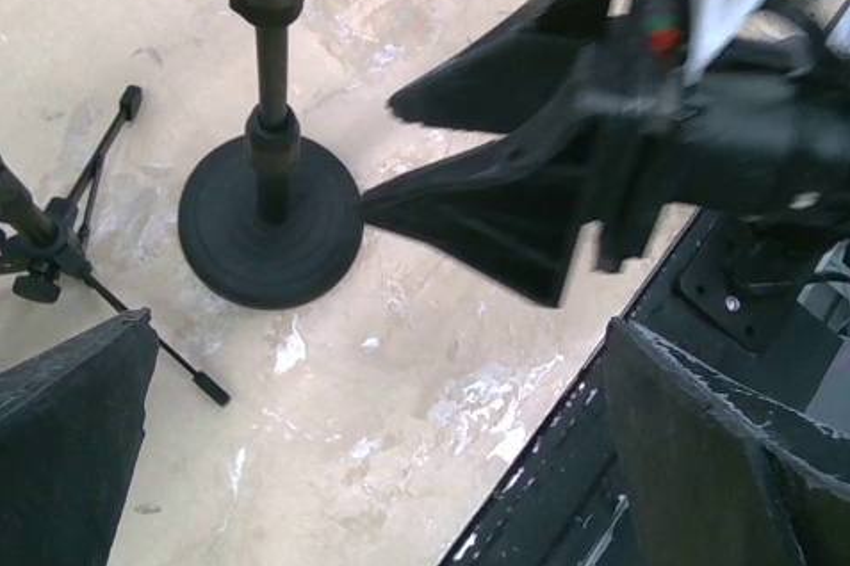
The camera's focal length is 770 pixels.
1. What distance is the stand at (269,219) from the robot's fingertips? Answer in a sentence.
The separation between the fingertips and the stand at (269,219) measures 0.306 m.
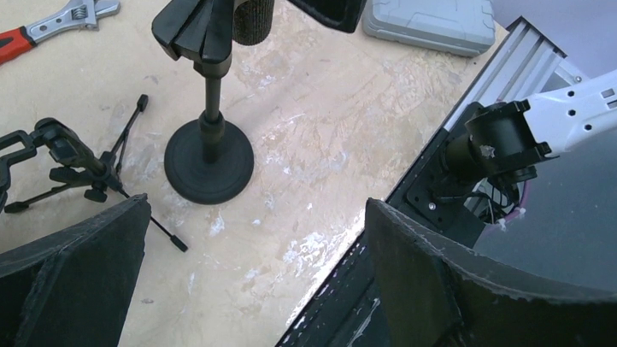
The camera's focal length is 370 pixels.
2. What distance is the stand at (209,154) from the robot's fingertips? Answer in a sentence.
The separation between the fingertips and the stand at (209,154) measures 0.275 m.
